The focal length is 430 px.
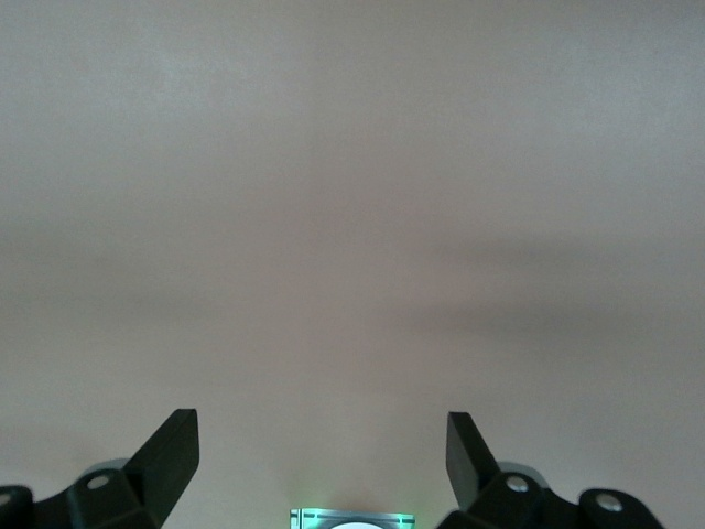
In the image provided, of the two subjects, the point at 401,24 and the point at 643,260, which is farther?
the point at 643,260

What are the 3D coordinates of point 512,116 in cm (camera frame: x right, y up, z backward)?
(18.4, 17.5, -49.6)

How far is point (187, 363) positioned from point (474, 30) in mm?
554

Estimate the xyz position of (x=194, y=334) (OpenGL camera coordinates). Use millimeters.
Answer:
(-219, -93, -579)

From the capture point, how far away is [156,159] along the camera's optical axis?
51.5 centimetres

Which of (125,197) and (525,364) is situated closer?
(125,197)

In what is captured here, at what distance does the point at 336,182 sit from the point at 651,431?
1.879 ft

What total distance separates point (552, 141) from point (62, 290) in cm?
65.3

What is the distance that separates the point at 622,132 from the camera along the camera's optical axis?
499mm

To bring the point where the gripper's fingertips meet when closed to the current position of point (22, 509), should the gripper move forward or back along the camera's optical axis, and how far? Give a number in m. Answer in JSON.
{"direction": "back", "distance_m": 0.065}

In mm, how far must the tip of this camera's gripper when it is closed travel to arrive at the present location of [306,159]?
400

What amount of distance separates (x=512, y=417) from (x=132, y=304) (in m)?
0.550

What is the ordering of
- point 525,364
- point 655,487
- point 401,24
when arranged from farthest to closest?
point 655,487 → point 525,364 → point 401,24

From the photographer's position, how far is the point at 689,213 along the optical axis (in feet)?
1.718

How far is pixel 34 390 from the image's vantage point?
0.607m

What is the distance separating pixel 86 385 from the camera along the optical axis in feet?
1.978

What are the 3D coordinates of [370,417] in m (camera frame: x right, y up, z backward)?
(0.022, -0.217, -0.611)

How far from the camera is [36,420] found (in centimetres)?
62.0

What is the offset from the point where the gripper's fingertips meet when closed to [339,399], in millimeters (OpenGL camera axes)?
(-11, -129, -440)

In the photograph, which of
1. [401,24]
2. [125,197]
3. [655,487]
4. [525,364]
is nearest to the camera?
[401,24]

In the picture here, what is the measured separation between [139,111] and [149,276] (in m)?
0.204

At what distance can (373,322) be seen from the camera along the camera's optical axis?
57.0 centimetres

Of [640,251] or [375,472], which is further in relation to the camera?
[375,472]

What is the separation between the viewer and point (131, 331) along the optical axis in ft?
1.900

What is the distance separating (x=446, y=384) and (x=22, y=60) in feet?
2.158

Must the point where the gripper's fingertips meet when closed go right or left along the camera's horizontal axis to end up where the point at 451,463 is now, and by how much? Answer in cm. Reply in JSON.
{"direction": "right", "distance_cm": 4.3}

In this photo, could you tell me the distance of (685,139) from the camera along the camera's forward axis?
0.500m
